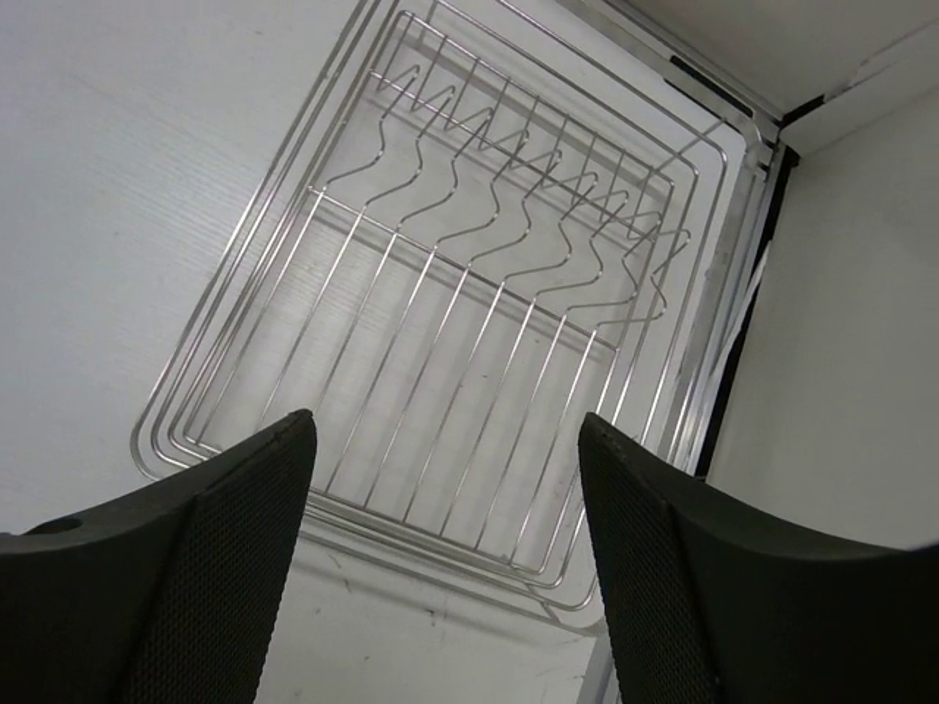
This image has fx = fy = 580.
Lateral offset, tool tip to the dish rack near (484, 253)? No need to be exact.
16 mm to the right

